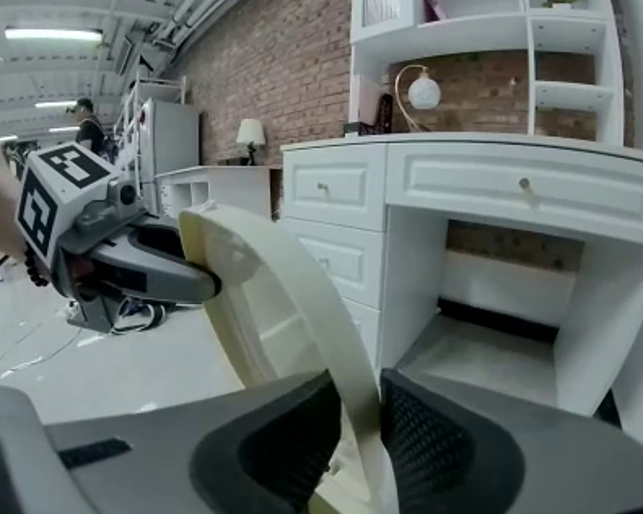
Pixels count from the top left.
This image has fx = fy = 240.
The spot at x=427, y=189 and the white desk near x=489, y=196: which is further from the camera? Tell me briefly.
The spot at x=427, y=189 is deeper.
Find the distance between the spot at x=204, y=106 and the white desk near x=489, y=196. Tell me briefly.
Straight line: 309.5 cm.
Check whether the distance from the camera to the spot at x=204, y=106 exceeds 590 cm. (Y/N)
N.
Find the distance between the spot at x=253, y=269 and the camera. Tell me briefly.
The spot at x=253, y=269 sits about 14.9 cm away.
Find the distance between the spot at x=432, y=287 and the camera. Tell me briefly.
Roughly 101.6 cm from the viewpoint.
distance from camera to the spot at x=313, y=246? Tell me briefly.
78.5 cm from the camera.
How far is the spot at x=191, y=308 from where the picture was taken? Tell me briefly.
The depth is 127.7 cm.
